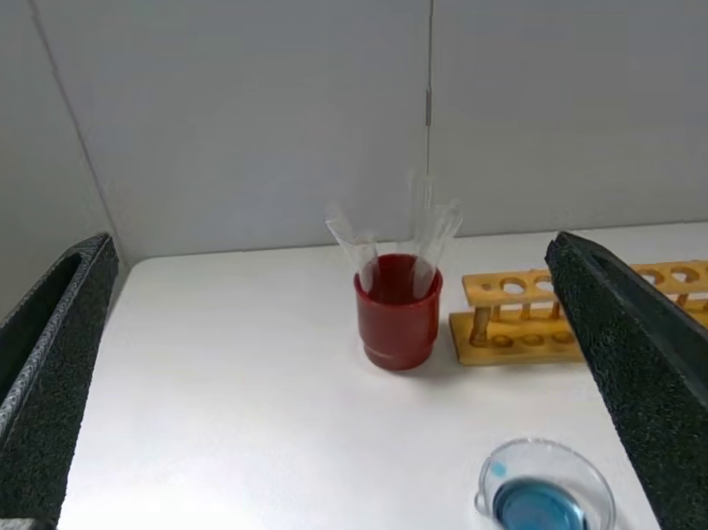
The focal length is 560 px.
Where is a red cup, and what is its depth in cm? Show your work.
Pixel: (398, 316)
Edges: (397, 253), (397, 370)
Size in pixels = 370 − 253 = 117 px
Physical size ≈ 11.4 cm
Distance = focal length × physical size ÷ size in pixels = 560 × 11.4 ÷ 117 = 54.6 cm
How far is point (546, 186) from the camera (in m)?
0.668
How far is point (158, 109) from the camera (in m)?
0.641
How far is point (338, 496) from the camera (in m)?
0.450
